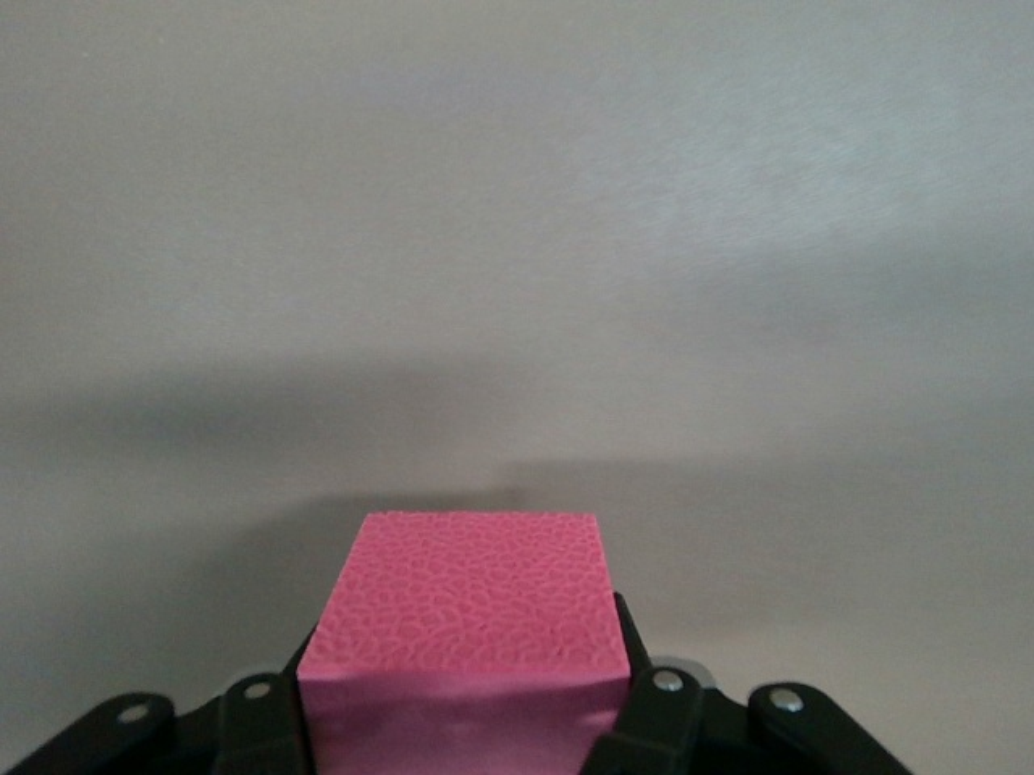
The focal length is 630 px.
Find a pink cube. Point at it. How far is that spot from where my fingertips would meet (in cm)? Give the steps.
Where the fingertips would meet: pixel (479, 617), depth ≈ 16.4 cm
Pink cube: pixel (464, 654), depth ≈ 11.5 cm
Ahead = object depth − fingertip depth = 11.5 − 16.4 = -4.9 cm
Right of the fingertips ≈ 0.0 cm
Down from the fingertips ≈ -1.1 cm
Straight-line distance = √(ahead² + right² + down²) = √((-4.9)² + 0.0² + (-1.1)²) = 5.0 cm
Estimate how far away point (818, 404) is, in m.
0.223
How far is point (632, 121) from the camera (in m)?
0.208
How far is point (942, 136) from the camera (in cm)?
20.9
